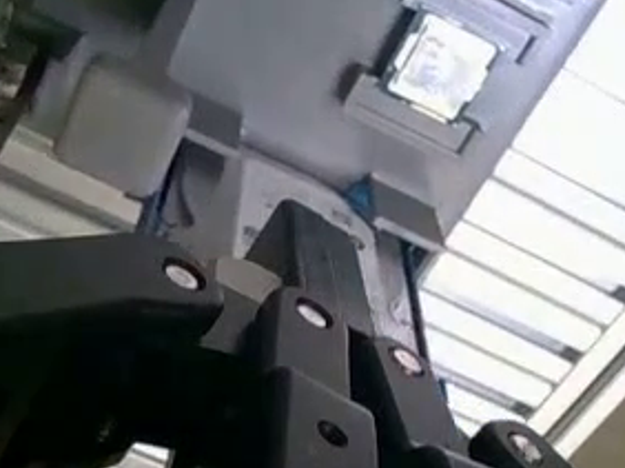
**Question:** Estimate the small square silver CPU chip's real width, not how big it looks in the image. In inches, please.
**Answer:** 1.4 in.

**Question:** How far does the camera sit from the small square silver CPU chip? In inches, please.
**Answer:** 13.2 in.

